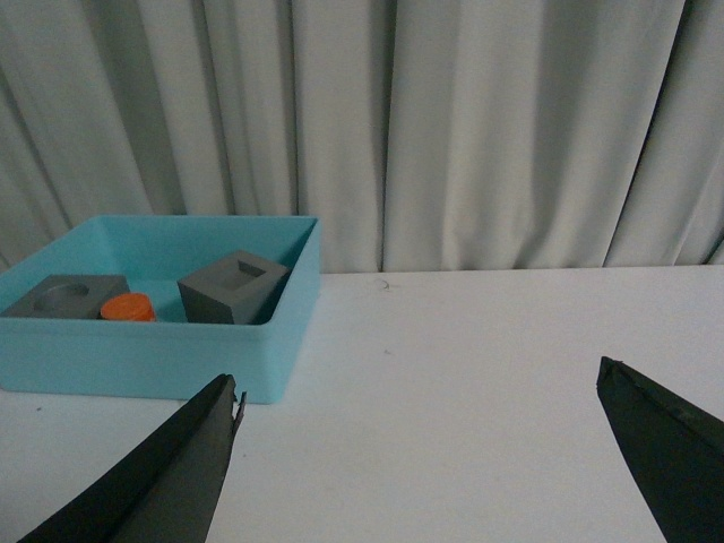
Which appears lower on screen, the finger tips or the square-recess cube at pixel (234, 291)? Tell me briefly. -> In the image, the finger tips appear lower than the square-recess cube at pixel (234, 291).
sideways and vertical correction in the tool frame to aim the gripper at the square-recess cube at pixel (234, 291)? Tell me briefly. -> Shift 14.3 cm left and 17.9 cm down.
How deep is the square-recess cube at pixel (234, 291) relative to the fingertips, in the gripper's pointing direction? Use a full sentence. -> Along where the gripper points, the separation between its tips and the square-recess cube at pixel (234, 291) is 32.4 cm.
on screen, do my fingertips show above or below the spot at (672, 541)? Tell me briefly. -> In the picture, the fingertips are above the spot at (672, 541).
